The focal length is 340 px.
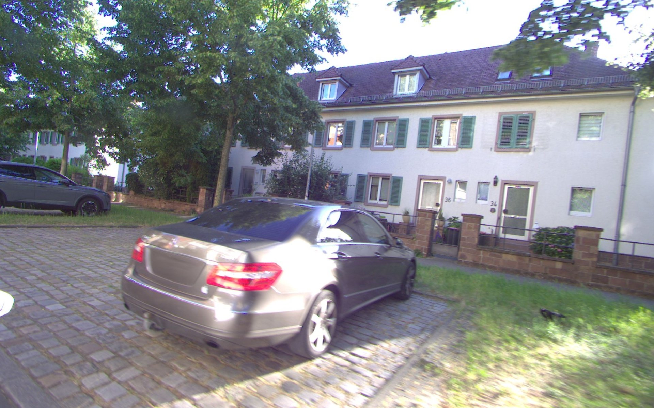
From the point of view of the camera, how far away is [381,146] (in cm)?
1692

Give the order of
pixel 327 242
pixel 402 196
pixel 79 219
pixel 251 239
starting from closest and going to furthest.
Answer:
pixel 251 239 → pixel 327 242 → pixel 79 219 → pixel 402 196

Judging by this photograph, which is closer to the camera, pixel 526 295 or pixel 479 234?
pixel 526 295

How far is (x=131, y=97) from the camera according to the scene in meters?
9.67

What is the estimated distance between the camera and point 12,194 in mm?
10277

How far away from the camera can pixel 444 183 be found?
15.0 meters

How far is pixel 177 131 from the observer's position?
12265 mm

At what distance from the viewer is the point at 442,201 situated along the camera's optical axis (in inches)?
591

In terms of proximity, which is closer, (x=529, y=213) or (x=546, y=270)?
(x=546, y=270)

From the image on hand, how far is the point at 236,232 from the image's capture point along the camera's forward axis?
3140 mm

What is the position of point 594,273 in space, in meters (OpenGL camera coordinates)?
(7.11, -1.56, -8.98)

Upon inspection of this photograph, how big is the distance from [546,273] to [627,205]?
5.19 meters

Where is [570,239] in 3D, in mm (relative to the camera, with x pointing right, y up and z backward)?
(8375, -866, -11615)

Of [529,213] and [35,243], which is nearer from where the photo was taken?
[35,243]

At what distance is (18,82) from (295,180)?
49.3 ft

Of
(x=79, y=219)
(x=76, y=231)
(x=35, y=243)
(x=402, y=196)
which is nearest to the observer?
(x=35, y=243)

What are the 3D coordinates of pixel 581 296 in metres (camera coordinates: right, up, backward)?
(4.75, -1.51, -6.31)

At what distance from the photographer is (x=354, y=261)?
143 inches

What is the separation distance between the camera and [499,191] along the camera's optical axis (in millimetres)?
13856

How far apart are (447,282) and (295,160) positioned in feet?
37.0

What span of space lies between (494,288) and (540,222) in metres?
8.24

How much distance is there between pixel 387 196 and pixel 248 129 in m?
7.22

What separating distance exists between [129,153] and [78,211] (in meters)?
9.05
